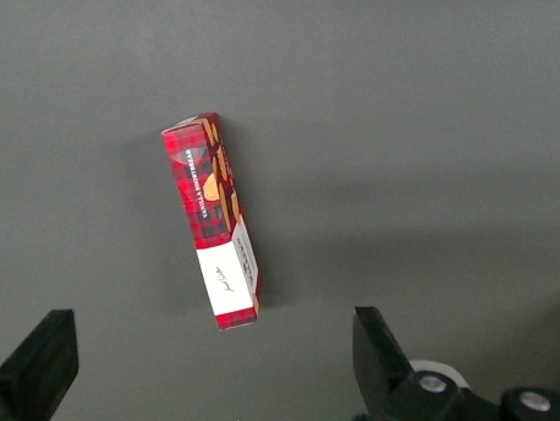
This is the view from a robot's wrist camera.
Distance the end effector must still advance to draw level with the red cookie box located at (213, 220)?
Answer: 30.1 centimeters
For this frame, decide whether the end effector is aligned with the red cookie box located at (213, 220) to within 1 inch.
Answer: nope
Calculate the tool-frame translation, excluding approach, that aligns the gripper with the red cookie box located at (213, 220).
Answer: 1.8 centimeters left, 6.0 centimeters down
